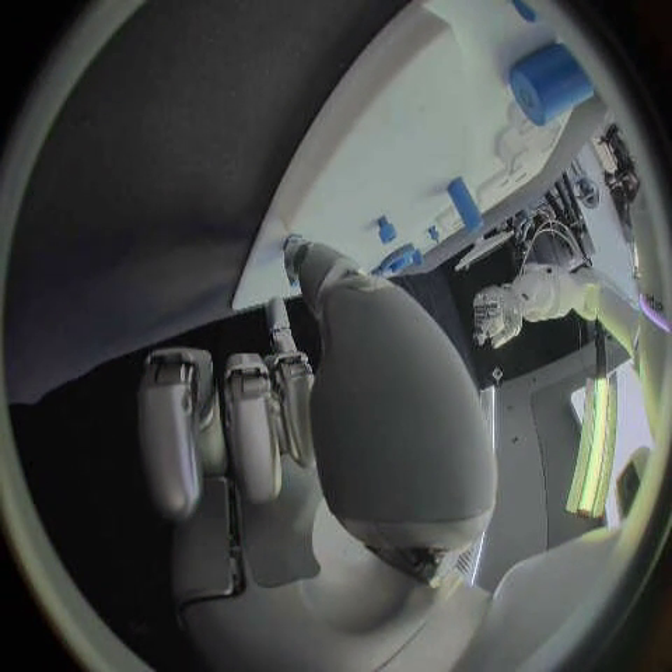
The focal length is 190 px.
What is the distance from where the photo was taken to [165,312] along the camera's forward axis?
0.389 feet

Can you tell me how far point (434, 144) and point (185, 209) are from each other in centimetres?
12.9

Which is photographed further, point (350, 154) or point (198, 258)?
point (198, 258)

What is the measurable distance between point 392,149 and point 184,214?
0.102 meters

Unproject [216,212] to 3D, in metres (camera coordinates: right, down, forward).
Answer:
(-0.059, -0.050, 0.078)

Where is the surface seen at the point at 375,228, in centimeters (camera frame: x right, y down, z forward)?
(3.6, -6.8, 14.1)

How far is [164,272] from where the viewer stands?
8.7 centimetres

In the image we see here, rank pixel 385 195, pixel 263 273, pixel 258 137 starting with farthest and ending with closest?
pixel 263 273 > pixel 385 195 > pixel 258 137

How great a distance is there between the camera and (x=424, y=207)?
0.144 metres

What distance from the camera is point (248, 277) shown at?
14.0cm

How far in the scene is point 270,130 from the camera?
0.057 meters

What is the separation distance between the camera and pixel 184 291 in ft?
0.372

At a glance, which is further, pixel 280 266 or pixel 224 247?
pixel 280 266

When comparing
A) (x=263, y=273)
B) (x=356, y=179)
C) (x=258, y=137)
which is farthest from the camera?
(x=263, y=273)

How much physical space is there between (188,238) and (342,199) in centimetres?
8.5

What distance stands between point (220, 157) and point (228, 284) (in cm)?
9.8

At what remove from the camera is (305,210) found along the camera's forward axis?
85mm

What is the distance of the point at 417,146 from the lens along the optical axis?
0.071 metres

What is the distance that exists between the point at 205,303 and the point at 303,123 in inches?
5.42

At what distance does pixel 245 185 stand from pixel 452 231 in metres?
0.375

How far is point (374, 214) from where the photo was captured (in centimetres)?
11.9

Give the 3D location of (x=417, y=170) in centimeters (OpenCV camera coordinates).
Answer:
(5.1, -7.8, 8.9)

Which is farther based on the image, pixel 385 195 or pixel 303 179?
pixel 385 195
